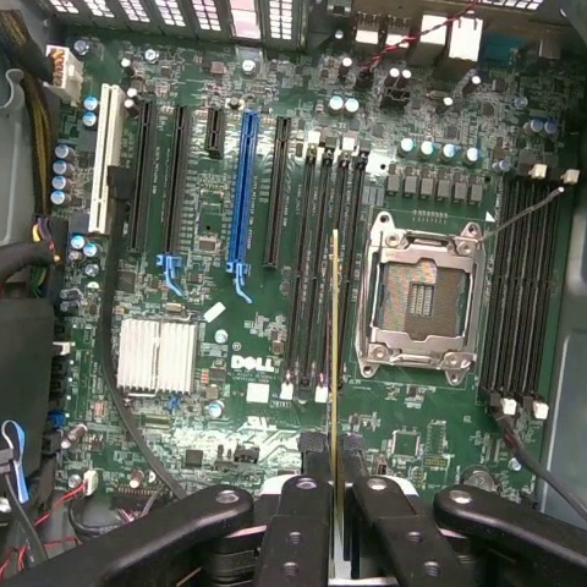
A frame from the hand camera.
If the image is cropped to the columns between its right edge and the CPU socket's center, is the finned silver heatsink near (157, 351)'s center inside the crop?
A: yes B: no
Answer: B
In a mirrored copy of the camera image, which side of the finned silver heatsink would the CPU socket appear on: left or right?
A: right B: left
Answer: B
